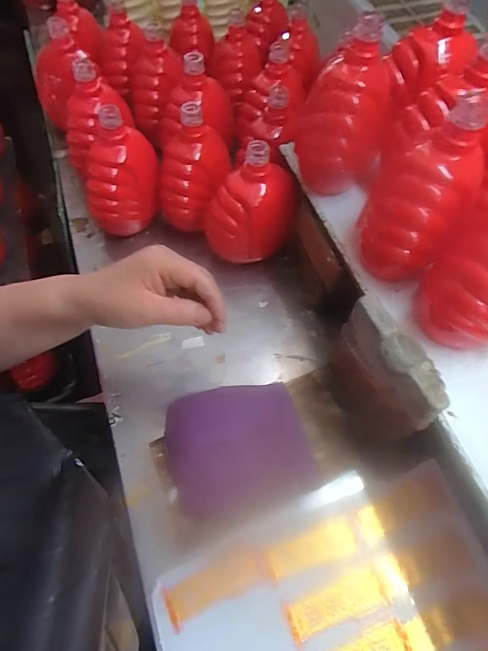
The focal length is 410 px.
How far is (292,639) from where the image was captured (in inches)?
14.43

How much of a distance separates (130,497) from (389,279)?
1.155ft

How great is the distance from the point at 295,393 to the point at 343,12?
77.3cm

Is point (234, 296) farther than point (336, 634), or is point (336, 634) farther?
point (234, 296)

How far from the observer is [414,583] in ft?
1.274

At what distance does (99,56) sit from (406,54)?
477 mm

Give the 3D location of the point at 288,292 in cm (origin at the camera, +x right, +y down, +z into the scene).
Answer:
(6.2, -4.6, 57.1)

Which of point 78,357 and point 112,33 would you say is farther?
point 78,357

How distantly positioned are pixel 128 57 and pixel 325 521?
71.6 centimetres

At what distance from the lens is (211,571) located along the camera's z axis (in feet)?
1.281

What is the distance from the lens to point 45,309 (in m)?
0.367

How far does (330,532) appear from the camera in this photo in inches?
16.33

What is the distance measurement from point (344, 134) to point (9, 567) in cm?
45.7

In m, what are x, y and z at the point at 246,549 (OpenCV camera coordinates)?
(0.002, 0.220, 0.401)

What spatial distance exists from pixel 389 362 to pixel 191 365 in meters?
0.241

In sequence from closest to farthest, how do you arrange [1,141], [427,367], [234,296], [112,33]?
1. [427,367]
2. [234,296]
3. [112,33]
4. [1,141]

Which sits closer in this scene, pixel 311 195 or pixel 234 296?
pixel 311 195

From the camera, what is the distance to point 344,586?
0.389m

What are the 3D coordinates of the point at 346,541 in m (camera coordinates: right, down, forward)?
(0.104, 0.217, 0.411)

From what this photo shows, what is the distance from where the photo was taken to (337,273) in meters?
0.471

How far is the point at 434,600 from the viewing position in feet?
1.234

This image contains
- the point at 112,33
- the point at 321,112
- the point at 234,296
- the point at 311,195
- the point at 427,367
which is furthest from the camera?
the point at 112,33

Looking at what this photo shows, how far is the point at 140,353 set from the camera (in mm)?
512
